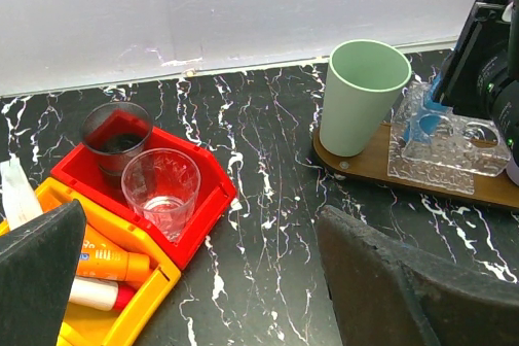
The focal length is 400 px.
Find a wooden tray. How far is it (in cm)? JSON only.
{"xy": [492, 192], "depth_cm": 48.3}
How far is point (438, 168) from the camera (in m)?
0.50
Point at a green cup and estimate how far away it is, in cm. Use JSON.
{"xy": [369, 73], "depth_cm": 48.4}
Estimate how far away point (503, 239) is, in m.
0.47
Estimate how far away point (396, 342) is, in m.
0.09
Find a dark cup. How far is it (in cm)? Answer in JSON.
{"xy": [115, 131], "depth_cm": 49.8}
